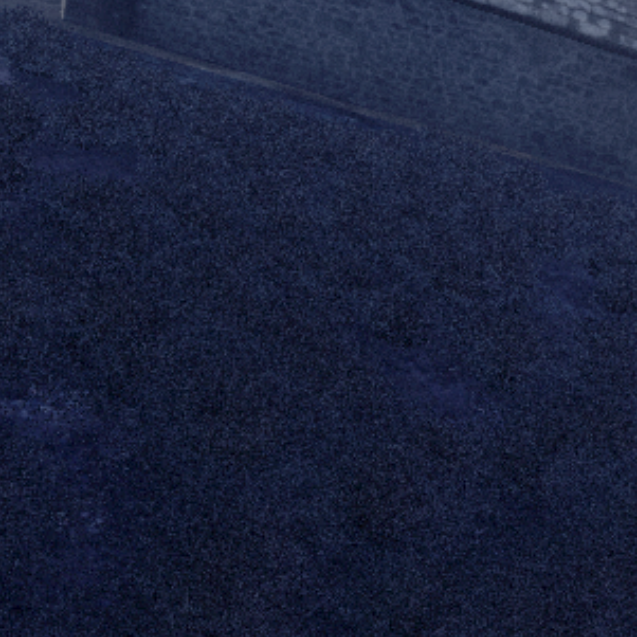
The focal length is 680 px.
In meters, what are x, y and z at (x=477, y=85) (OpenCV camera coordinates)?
(3.75, -5.46, 15.62)

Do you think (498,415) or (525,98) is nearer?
(498,415)

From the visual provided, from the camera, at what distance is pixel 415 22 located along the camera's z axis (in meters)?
15.0

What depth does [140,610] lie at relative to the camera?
2967mm

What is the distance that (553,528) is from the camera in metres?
3.97

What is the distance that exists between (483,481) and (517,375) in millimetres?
1376

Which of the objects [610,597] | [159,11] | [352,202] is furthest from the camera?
[159,11]

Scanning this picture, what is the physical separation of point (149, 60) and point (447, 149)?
6316 mm

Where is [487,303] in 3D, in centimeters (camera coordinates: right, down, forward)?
(173, -15, 676)

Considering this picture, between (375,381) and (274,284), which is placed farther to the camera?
(274,284)

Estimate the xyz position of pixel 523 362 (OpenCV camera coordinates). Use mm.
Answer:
(1779, 378, 5734)

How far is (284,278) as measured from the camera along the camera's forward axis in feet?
19.5

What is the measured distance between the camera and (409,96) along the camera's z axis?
15.8 meters

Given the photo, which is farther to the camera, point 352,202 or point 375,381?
point 352,202

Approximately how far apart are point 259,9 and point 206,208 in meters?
10.4

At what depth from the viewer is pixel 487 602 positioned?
3.17 m

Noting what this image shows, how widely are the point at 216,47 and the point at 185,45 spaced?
71cm

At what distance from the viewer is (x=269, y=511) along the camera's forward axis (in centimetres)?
352

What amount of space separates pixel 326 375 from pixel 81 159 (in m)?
5.12

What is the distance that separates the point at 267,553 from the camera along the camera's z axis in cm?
343

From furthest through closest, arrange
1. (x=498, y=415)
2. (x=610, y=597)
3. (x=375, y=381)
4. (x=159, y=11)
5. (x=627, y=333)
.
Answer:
(x=159, y=11)
(x=627, y=333)
(x=498, y=415)
(x=375, y=381)
(x=610, y=597)

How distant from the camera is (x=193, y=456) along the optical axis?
3906mm

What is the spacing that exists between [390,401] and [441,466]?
0.55 metres
